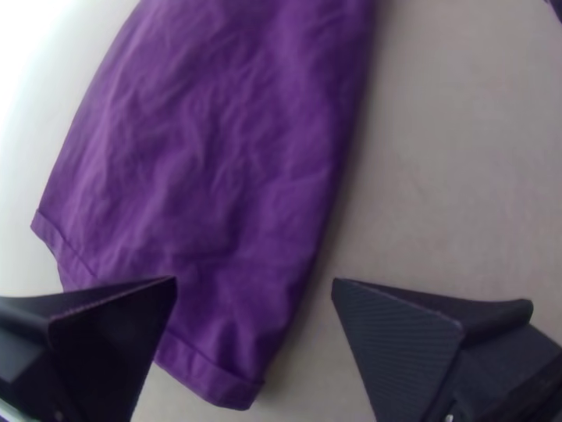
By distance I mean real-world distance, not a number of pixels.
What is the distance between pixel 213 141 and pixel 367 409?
0.163 meters

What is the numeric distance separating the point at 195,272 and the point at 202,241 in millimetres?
17

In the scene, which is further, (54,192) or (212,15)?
(54,192)

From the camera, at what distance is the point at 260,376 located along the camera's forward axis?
11.9 cm

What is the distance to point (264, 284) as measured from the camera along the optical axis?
122 mm

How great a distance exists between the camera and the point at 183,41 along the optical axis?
127 mm

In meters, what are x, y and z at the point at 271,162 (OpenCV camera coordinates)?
(-0.004, -0.022, 0.121)

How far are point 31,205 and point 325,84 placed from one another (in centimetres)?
31.8

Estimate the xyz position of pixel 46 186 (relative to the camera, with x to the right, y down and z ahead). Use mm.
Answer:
(-207, -24, 171)

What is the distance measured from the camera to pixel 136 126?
137 millimetres

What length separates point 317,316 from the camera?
121 millimetres

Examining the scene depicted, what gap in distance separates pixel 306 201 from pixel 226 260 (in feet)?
0.156

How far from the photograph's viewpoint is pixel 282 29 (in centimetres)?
11.7

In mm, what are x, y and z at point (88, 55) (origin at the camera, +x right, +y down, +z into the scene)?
(-189, -160, 186)

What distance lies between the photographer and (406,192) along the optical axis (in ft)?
0.369

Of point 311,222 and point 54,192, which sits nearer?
point 311,222

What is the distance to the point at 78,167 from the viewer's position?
163 mm

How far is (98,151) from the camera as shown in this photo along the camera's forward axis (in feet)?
0.490

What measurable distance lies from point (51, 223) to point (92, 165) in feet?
0.253

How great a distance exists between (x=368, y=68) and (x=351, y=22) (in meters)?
0.026
